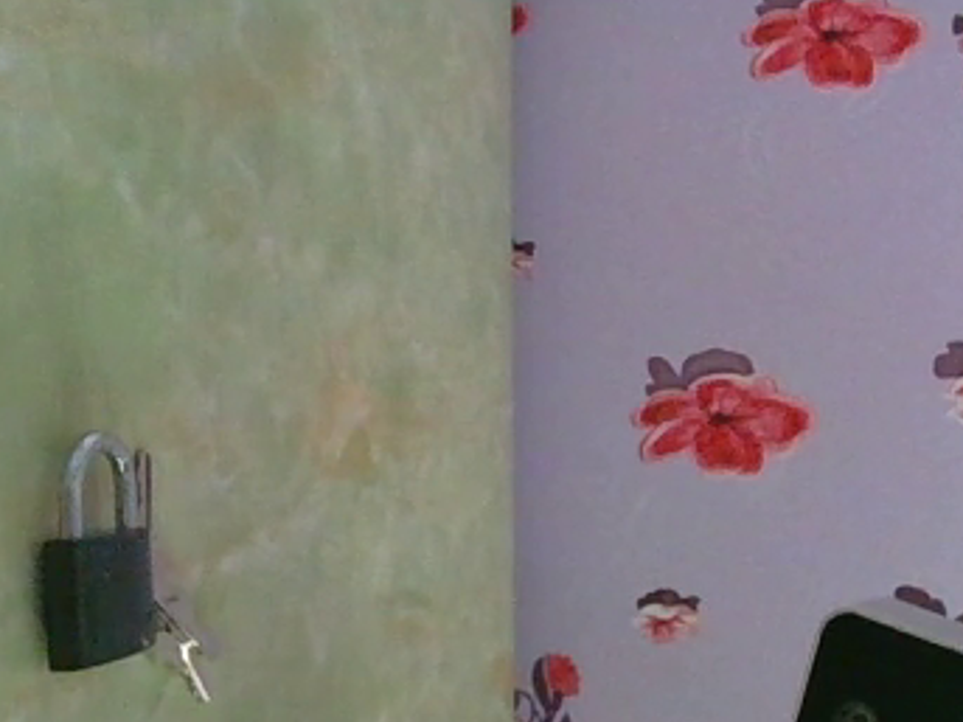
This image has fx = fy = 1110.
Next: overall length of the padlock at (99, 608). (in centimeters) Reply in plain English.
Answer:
4.9 centimeters.
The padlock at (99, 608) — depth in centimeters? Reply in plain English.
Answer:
The depth is 23.8 centimeters.
